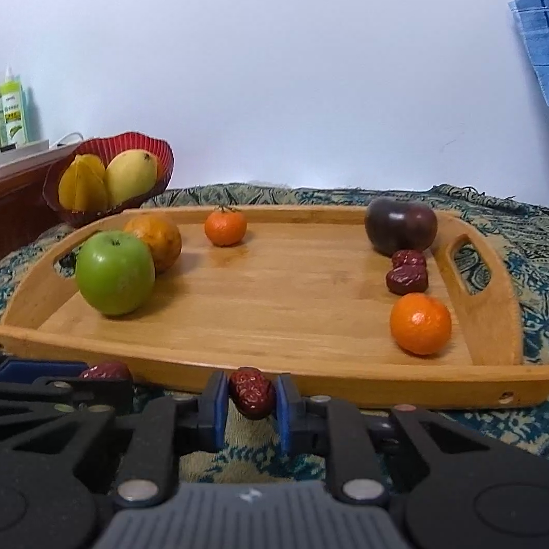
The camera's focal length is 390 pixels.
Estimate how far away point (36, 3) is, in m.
0.645
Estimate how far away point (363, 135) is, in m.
0.657
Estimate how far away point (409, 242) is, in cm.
30.0
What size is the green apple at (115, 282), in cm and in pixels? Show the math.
True span ≈ 6.1 cm
Edges: (110, 231), (119, 315)
Span in the image = √((119 - 110)² + (315 - 231)²) = 84 px
